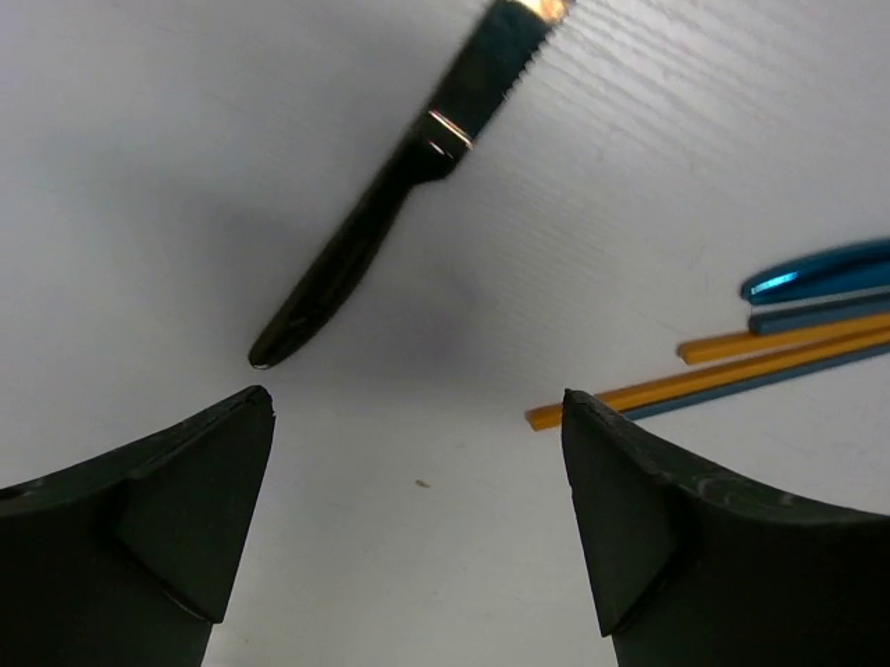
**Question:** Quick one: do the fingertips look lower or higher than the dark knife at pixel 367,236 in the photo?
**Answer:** lower

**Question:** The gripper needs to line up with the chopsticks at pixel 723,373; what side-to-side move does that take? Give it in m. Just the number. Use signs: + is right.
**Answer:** 0.117

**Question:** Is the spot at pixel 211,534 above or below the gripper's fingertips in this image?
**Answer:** below

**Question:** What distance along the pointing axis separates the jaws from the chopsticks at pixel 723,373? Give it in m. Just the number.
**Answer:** 0.042

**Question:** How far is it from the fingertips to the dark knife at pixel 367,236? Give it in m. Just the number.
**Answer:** 0.065

